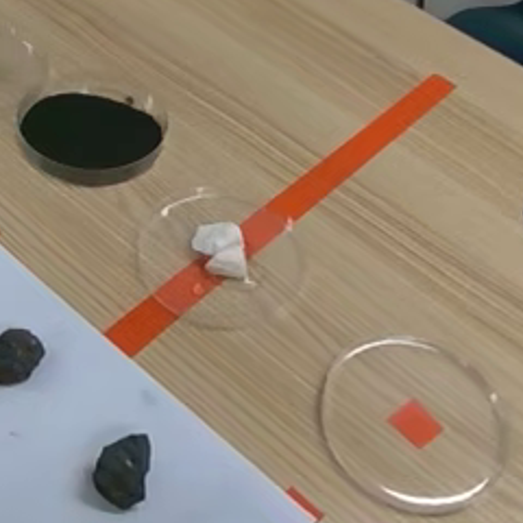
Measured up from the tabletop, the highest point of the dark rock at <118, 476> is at 0.019 m.
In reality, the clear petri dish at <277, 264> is 0.093 m wide.
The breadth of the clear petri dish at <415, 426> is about 0.094 m.
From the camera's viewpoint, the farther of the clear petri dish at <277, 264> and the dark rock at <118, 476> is the clear petri dish.
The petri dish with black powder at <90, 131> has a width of 0.086 m.
